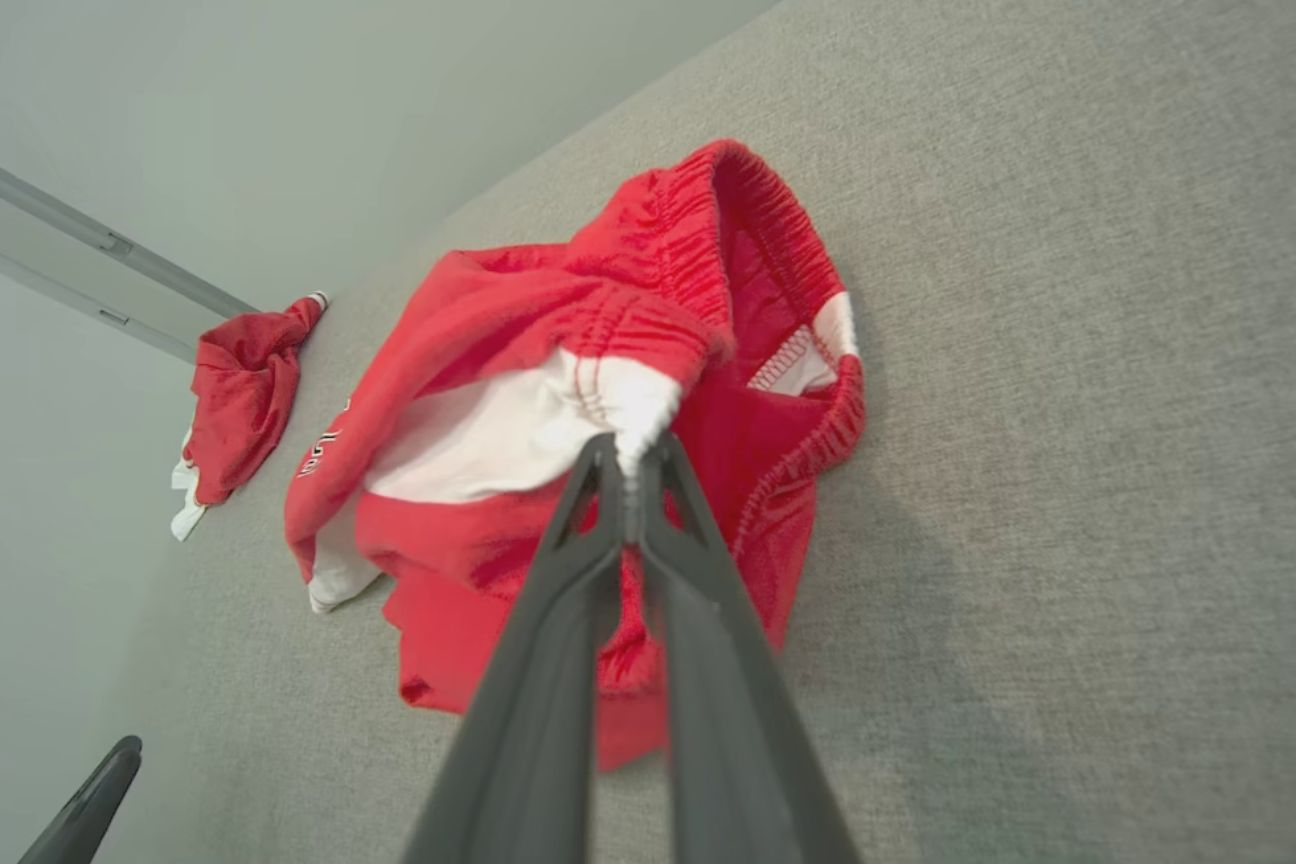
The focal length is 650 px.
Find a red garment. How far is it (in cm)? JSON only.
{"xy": [246, 349], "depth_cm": 50.2}
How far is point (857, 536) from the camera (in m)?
0.175
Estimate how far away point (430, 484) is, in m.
0.147
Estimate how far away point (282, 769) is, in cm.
30.8
